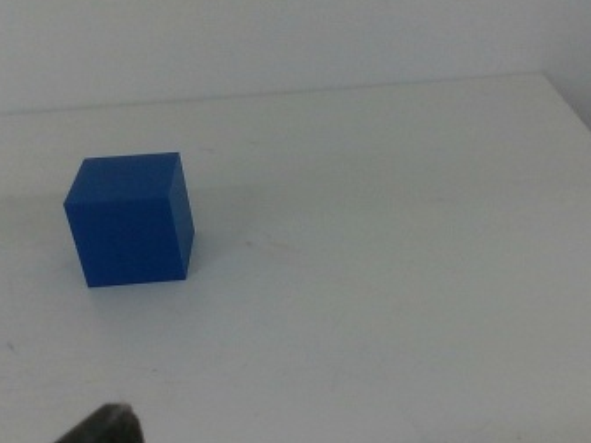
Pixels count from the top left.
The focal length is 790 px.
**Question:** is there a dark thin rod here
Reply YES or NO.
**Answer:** NO

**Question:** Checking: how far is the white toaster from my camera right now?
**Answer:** This image doesn't seem to have a white toaster in it.

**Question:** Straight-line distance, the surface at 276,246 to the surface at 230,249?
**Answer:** approx. 25 mm

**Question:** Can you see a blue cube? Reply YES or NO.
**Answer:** YES

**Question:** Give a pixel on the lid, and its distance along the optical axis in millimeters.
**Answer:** No lid in view, so I can't say.

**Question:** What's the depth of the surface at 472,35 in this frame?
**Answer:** approx. 619 mm

